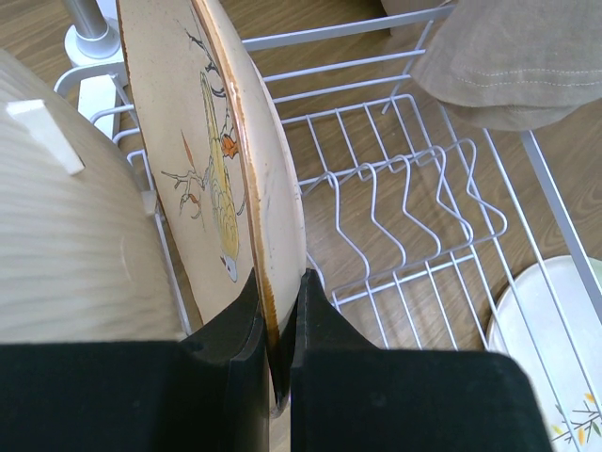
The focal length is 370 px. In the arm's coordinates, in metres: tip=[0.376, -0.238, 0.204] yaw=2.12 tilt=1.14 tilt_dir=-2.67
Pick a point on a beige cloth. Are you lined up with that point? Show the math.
Beige cloth: pixel (511, 65)
Going straight down, the gripper lands at: (287, 277)
Error right in the picture ≈ 0.113 m
Error up in the picture ≈ 0.109 m
Picture right, in the arm's axes = (cos(yaw), sin(yaw)) = (cos(2.12), sin(2.12)) = (-0.522, 0.853)
Picture up, in the arm's axes = (-sin(yaw), cos(yaw)) = (-0.853, -0.522)
Move = error right × picture right + error up × picture up = 0.113 × (-0.522, 0.853) + 0.109 × (-0.853, -0.522) = (-0.152, 0.039) m
Target = tip + move = (0.376, -0.238) + (-0.152, 0.039) = (0.224, -0.199) m
Distance to move = √((-0.152)² + 0.039²) = 0.157 m
Lined up (within 0.02 m)? 0.157 ≥ 0.02, so no
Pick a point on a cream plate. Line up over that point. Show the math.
Cream plate: pixel (542, 315)
Going straight down, the gripper lands at: (287, 277)
Error right in the picture ≈ 0.272 m
Error up in the picture ≈ -0.009 m
Picture right, in the arm's axes = (cos(yaw), sin(yaw)) = (cos(2.12), sin(2.12)) = (-0.522, 0.853)
Picture up, in the arm's axes = (-sin(yaw), cos(yaw)) = (-0.853, -0.522)
Move = error right × picture right + error up × picture up = 0.272 × (-0.522, 0.853) + (-0.009) × (-0.853, -0.522) = (-0.134, 0.237) m
Target = tip + move = (0.376, -0.238) + (-0.134, 0.237) = (0.242, -0.001) m
Distance to move = √((-0.134)² + 0.237²) = 0.272 m
Lined up before the move (within 0.02 m)? 0.272 ≥ 0.02, so no
